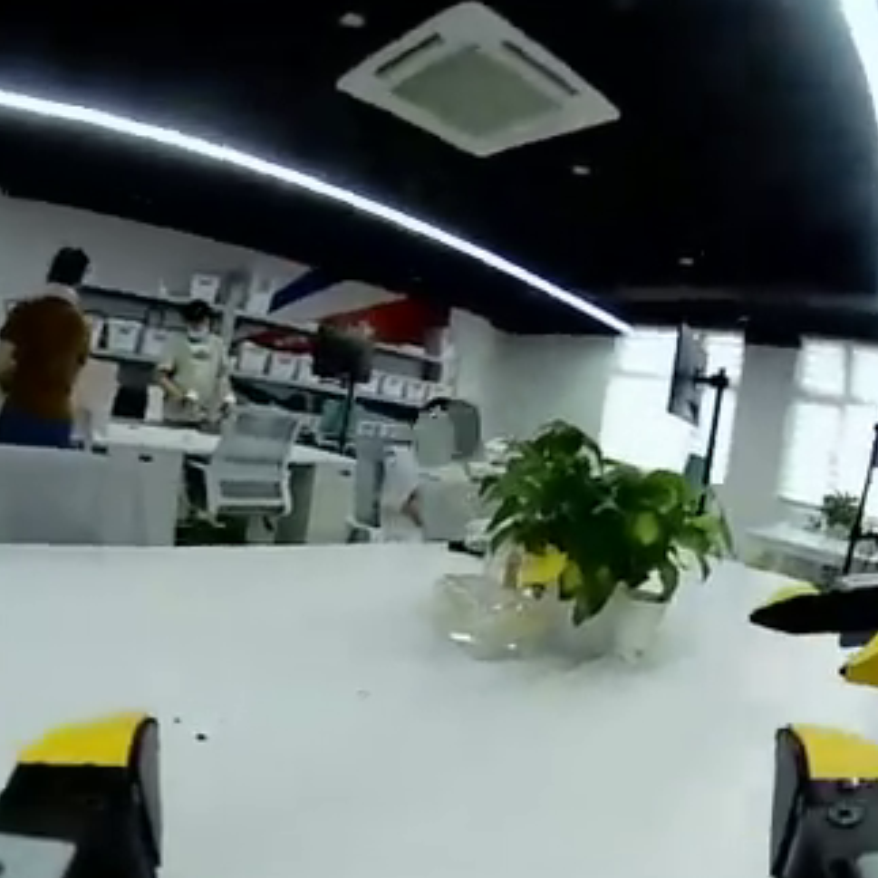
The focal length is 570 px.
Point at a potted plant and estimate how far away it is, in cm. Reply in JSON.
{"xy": [602, 534], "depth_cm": 76.7}
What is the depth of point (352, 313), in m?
5.920
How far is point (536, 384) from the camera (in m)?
6.397
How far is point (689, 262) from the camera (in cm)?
432.8
